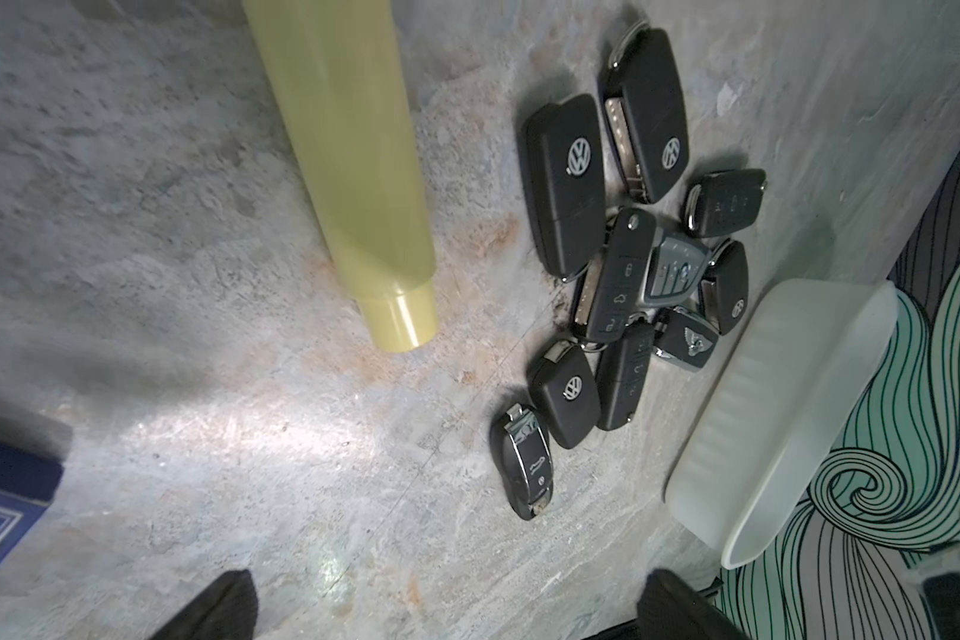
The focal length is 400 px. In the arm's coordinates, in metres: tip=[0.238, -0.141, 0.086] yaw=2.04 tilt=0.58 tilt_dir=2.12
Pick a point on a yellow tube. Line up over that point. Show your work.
Yellow tube: pixel (326, 42)
Going straight down, the gripper lands at: (334, 426)
Error right in the picture ≈ 0.000 m
Error up in the picture ≈ 0.109 m
Picture right, in the arm's axes = (cos(yaw), sin(yaw)) = (cos(2.04), sin(2.04)) = (-0.452, 0.892)
Picture up, in the arm's axes = (-sin(yaw), cos(yaw)) = (-0.892, -0.452)
Move = error right × picture right + error up × picture up = 0.000 × (-0.452, 0.892) + 0.109 × (-0.892, -0.452) = (-0.097, -0.049) m
New position = tip + move = (0.238, -0.141) + (-0.097, -0.049) = (0.141, -0.190) m
Length of the move = √((-0.097)² + (-0.049)²) = 0.109 m
Lined up to begin with (within 0.02 m)? 0.109 ≥ 0.02, so no
